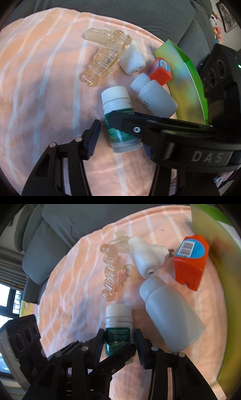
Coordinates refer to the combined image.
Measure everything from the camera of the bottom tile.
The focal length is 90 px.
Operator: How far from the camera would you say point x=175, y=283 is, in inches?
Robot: About 4.3 inches.
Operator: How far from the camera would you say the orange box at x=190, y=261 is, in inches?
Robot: About 2.4 inches.
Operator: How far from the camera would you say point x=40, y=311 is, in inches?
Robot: About 12.2 inches.
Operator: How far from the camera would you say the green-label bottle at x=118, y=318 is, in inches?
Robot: About 4.6 inches.
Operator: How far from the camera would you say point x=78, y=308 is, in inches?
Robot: About 8.9 inches.
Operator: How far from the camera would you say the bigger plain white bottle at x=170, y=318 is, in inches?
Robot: About 3.1 inches.
